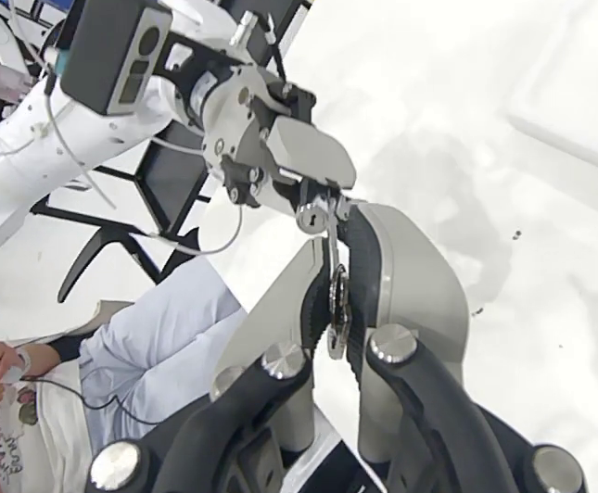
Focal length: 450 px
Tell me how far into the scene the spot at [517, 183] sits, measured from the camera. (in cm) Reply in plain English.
In camera coordinates, the spot at [517, 183] has a depth of 40.6cm.
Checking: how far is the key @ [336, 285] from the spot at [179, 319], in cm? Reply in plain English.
Between the key @ [336, 285] and the spot at [179, 319], the distance is 80.3cm.
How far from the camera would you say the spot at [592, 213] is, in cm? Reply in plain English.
From where the picture was taken, the spot at [592, 213] is about 35.4cm away.
